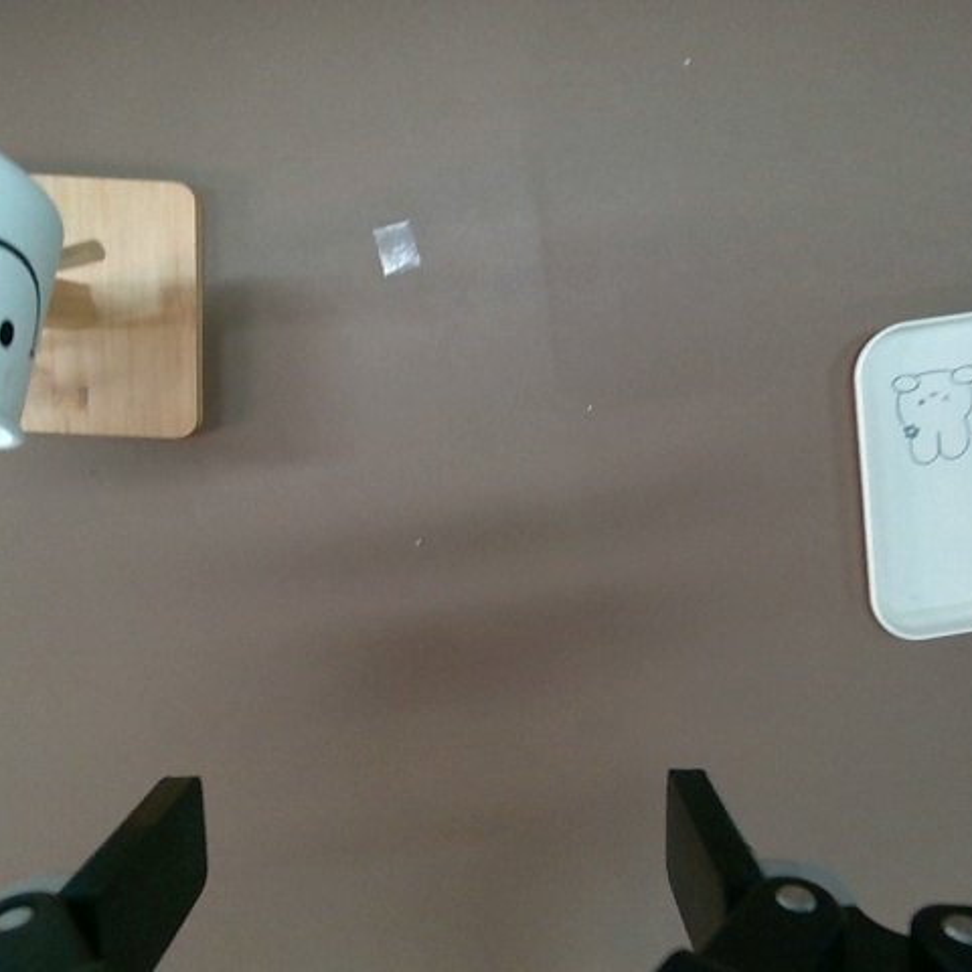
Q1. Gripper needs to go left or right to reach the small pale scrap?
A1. It's left for the small pale scrap.

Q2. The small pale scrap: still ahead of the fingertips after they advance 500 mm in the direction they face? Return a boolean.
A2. false

